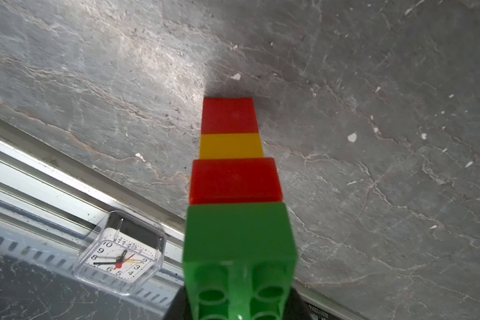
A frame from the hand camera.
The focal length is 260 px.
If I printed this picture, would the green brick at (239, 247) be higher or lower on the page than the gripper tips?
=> higher
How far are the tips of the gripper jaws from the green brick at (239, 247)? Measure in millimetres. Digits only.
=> 33
